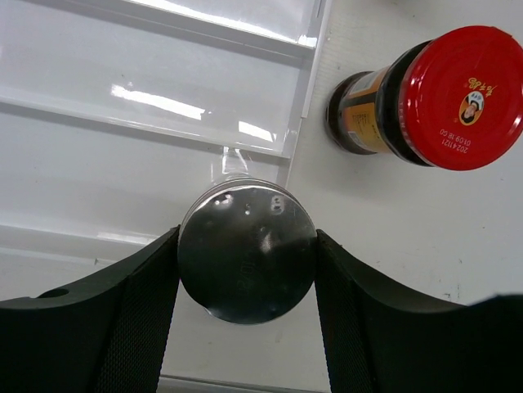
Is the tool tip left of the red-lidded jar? Yep
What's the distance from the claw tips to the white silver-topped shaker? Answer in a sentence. It measures 2.3 cm.
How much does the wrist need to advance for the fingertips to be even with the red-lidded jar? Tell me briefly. Approx. 4.7 cm.
